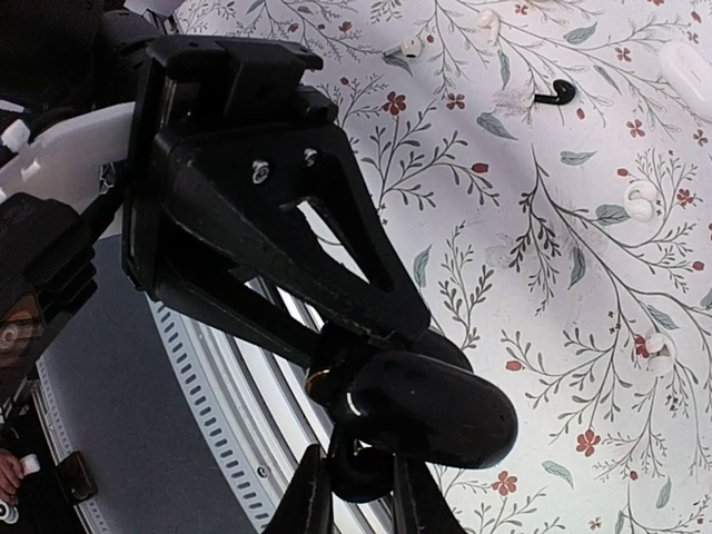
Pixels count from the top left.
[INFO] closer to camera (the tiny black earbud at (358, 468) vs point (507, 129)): the tiny black earbud at (358, 468)
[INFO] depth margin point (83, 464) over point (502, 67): 16 cm
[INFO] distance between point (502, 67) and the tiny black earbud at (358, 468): 27 cm
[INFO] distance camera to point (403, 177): 26 cm
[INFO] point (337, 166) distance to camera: 12 cm
